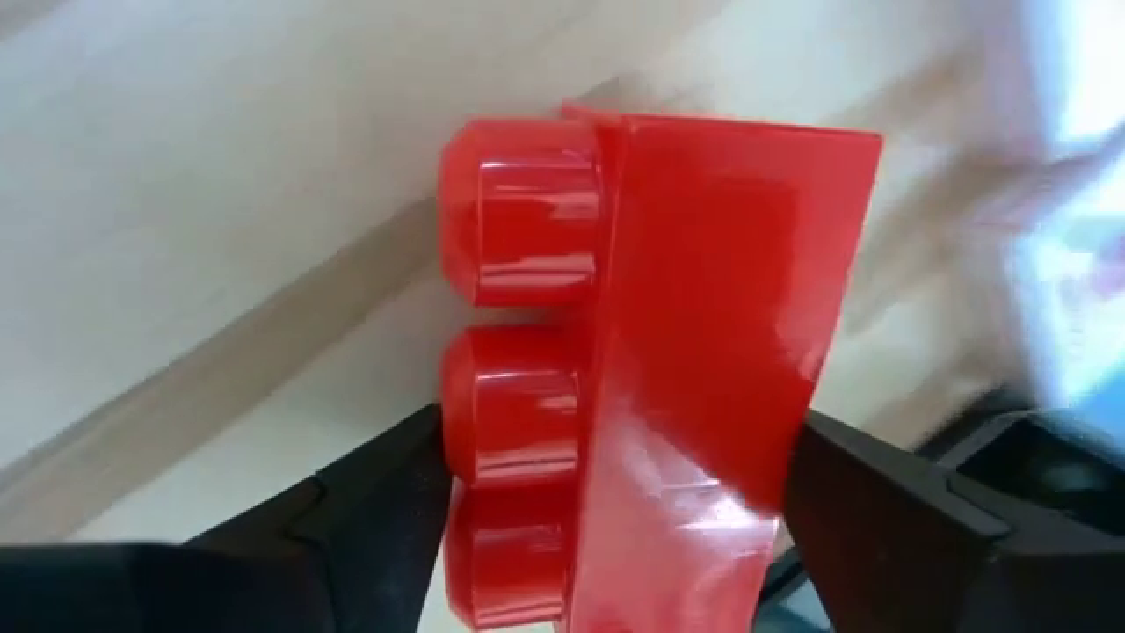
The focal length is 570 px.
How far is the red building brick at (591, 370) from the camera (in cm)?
8.9
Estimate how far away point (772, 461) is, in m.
0.094
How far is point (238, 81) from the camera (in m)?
0.081
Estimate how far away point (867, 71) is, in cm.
12.0
